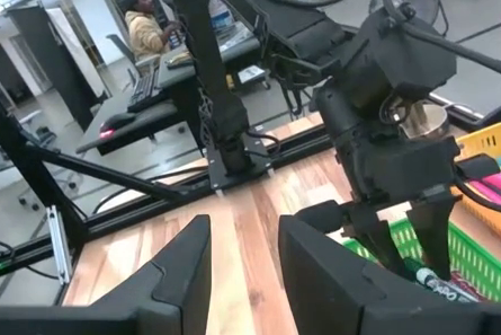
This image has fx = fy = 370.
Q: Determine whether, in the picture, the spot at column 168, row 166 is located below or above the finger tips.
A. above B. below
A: A
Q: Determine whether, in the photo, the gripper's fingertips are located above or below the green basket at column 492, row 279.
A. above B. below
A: A
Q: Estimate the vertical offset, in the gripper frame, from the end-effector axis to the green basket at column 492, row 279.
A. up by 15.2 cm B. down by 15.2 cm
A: B
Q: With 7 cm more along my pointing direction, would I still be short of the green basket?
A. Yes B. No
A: A
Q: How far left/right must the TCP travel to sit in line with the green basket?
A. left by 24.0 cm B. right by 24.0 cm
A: B
